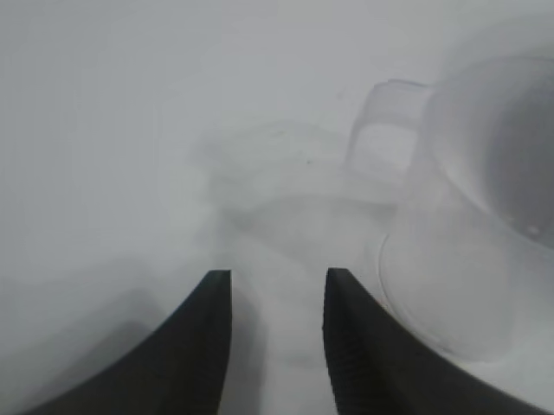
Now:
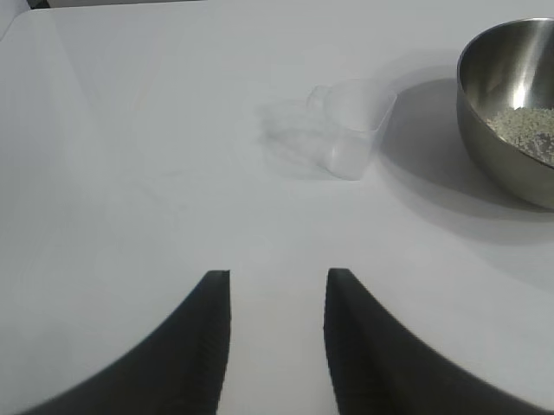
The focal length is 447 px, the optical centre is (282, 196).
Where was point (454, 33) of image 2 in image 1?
out of view
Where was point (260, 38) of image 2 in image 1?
[212, 20]
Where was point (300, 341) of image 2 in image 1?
out of view
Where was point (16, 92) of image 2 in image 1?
out of view
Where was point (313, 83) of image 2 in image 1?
[330, 105]
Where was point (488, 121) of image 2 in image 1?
out of view
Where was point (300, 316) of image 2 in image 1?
out of view
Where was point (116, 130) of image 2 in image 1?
out of view
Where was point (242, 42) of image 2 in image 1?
[178, 28]
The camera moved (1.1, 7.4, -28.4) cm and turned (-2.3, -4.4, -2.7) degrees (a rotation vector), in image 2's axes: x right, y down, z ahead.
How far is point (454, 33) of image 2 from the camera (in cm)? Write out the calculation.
Same point in image 1: out of view, so can't triangulate
Depth ≈ 56.8 cm
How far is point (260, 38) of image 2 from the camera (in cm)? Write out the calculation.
Same point in image 1: (212, 20)
Lens distortion: small
Without the rotation = (212, 20) rotated by (2.3, 4.4, 2.7) degrees = (255, -2)
Parallax in y = -2 − 38 = -40 px
Pixels from centre = -2 − 196 = -198 px
Depth = (focal length × move down − pixels from centre × move ahead) / parallax = (447 × 7.4 − (-198) × (-28.4)) / (-40) = (3307.8 − 5623.2) / (-40) = -2315.4 / (-40) = 57.9 cm
